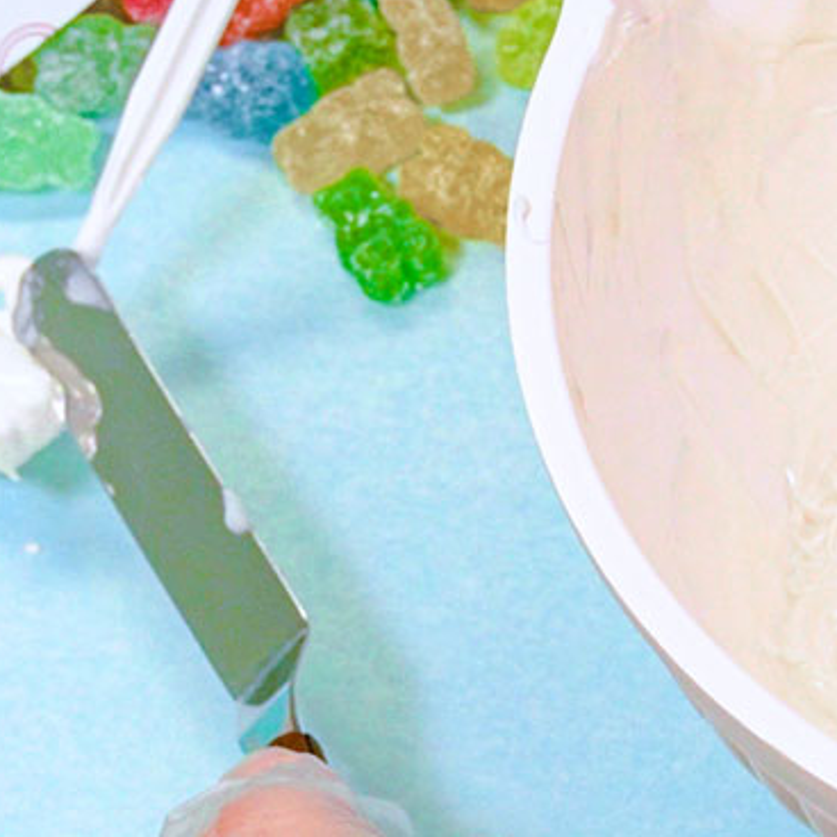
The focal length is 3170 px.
the offset metal spatula at [164, 492] depth from viewpoint	0.474 m
the blue gummy bear at [253, 89] camera distance	0.528 m
